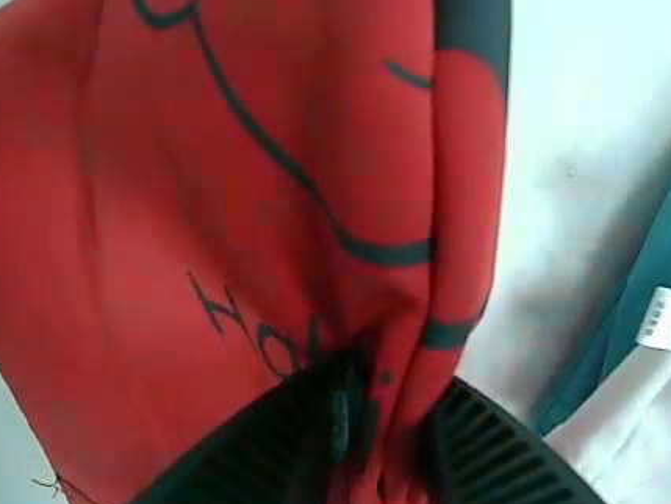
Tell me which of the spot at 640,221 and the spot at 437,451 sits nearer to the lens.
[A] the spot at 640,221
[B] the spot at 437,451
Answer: [B] the spot at 437,451
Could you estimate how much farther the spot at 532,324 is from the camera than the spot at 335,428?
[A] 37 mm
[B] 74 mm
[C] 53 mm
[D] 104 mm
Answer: [B] 74 mm
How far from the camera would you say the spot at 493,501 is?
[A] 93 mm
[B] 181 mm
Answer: [A] 93 mm
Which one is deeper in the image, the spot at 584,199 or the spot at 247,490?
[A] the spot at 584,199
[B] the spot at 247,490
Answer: [A] the spot at 584,199
